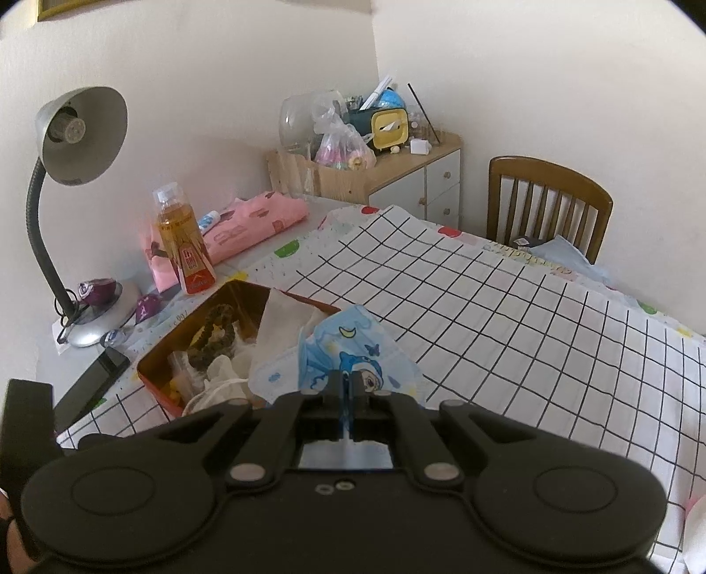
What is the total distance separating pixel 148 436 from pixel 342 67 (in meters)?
1.21

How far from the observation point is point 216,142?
0.74 meters

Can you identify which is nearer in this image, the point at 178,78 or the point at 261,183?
the point at 178,78

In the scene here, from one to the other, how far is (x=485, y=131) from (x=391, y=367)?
44.45 inches

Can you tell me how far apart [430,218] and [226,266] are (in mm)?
690

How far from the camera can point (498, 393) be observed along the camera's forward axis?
1.030ft

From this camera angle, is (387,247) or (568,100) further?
(568,100)

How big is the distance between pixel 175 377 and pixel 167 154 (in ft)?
1.94

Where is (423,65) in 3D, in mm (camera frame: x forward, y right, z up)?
(951, 277, 863)

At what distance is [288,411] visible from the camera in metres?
0.09

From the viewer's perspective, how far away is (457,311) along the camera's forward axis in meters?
0.42

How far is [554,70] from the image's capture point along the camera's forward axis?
67.9 centimetres

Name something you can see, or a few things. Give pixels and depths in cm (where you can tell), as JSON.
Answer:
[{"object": "pink folded cloth", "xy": [252, 225], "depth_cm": 65.5}, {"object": "desk lamp", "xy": [71, 146]}, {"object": "wooden chair", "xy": [552, 199], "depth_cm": 90.7}, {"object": "box", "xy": [155, 384]}, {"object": "phone", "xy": [88, 389], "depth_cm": 36.0}]

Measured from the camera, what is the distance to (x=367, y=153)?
836mm

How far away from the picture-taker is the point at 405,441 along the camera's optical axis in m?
0.07

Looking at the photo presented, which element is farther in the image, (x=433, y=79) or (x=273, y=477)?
(x=433, y=79)

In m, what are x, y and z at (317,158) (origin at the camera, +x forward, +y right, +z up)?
(0.784, -0.079, 0.365)

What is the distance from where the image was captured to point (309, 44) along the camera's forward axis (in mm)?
800
